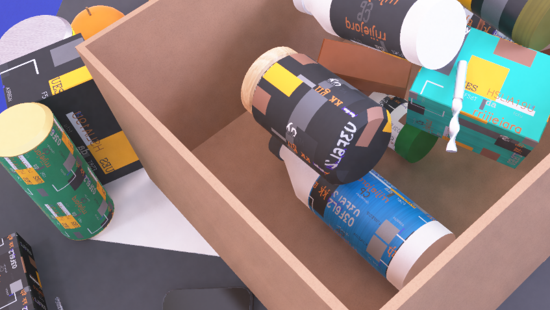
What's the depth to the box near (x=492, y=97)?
About 0.425 m from the camera.

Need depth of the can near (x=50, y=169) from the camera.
I'd estimate 0.473 m.

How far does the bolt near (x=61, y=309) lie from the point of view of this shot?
Its depth is about 0.510 m.

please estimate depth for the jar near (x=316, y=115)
Its depth is about 0.433 m.

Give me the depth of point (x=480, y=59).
It's 0.433 m away.

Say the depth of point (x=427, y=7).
Roughly 0.399 m.

